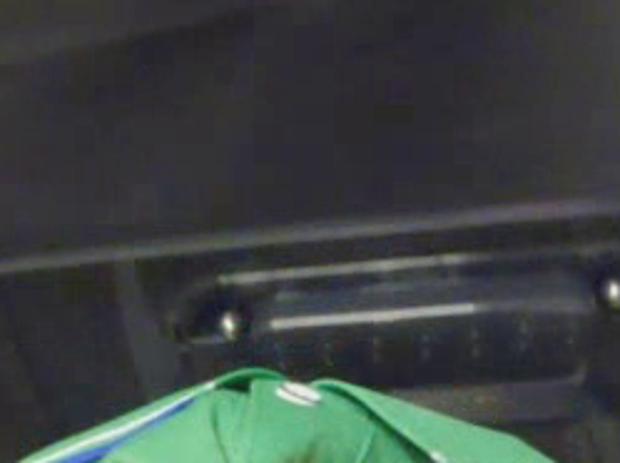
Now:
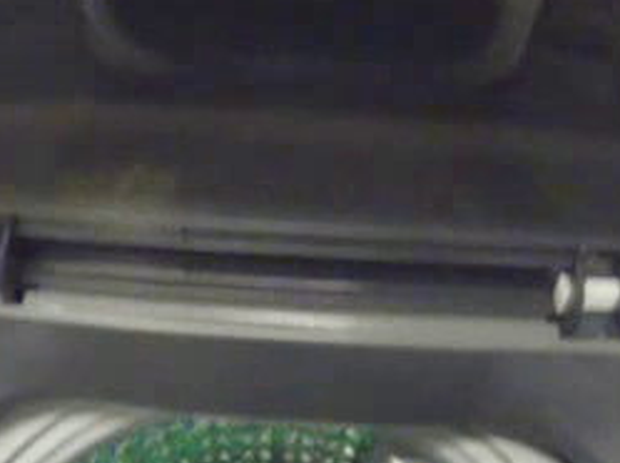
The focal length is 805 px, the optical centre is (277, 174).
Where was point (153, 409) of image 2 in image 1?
out of view
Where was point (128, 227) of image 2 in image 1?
out of view
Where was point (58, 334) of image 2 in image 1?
out of view
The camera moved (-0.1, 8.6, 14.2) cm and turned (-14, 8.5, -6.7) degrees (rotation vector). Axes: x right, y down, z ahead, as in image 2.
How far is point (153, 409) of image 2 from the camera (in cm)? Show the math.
Same point in image 1: out of view, so can't triangulate
Depth by eye ≈ 28.9 cm
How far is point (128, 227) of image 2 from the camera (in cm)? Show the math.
Same point in image 1: out of view, so can't triangulate
Depth by eye ≈ 29.3 cm
